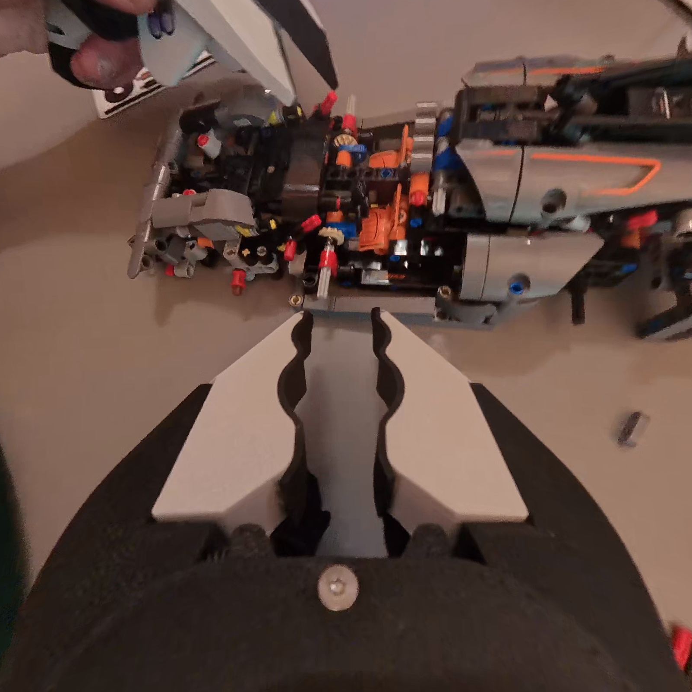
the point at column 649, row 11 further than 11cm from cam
yes

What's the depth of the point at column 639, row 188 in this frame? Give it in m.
roughly 0.115m

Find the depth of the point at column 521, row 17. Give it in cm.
roughly 21.9cm

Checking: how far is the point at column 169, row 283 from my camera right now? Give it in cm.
roughly 20.4cm

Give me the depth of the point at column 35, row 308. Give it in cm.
roughly 21.3cm

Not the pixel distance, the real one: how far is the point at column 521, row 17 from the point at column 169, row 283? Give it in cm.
roughly 27.2cm

